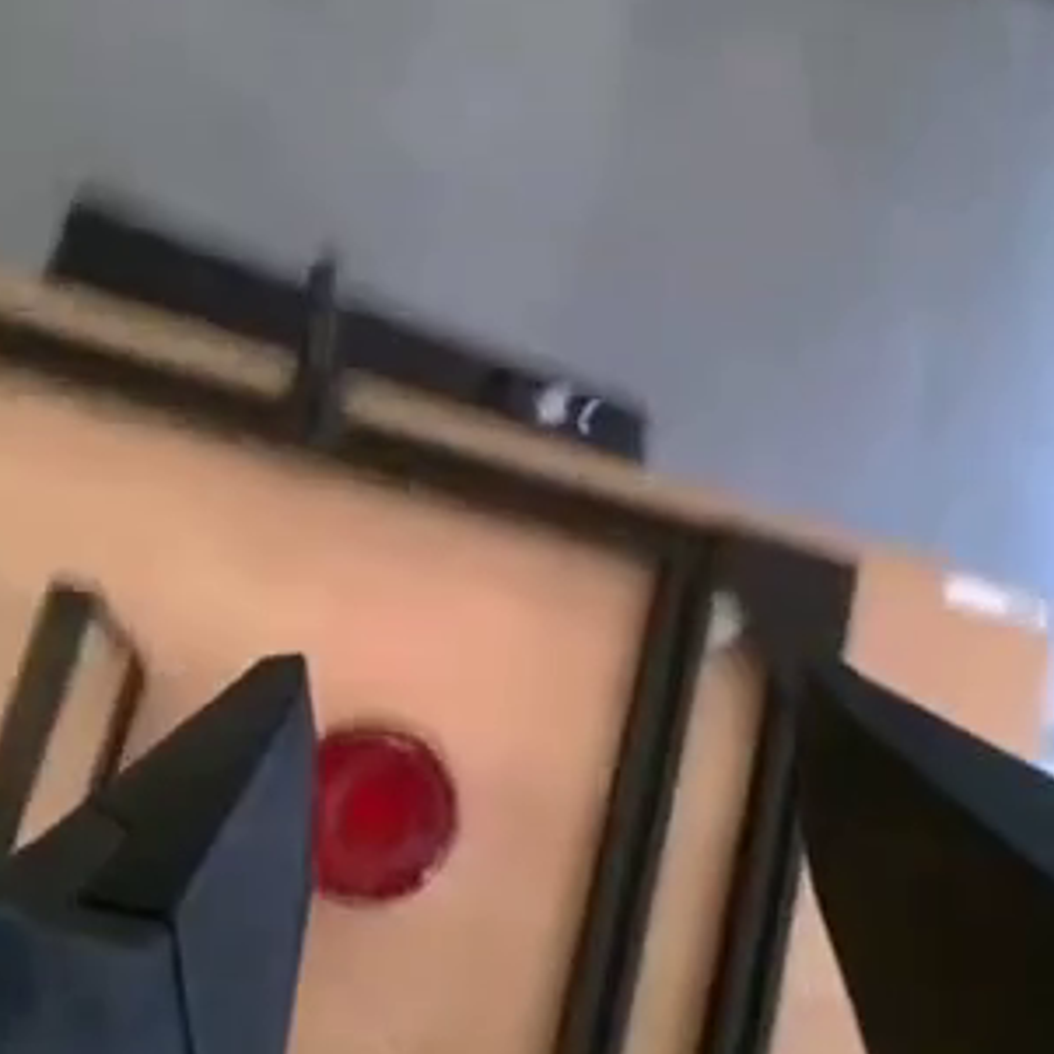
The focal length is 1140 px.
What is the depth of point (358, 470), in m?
0.449
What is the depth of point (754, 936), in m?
0.423
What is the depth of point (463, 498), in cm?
45.5
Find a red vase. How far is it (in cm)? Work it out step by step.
Location: (379, 807)
Endpoints: (385, 726), (385, 901)
Apparent span = 901 - 726 = 175 px
True span ≈ 6.1 cm
Depth = focal length * true span / apparent span = 1140 * 6.1 / 175 = 39.7 cm
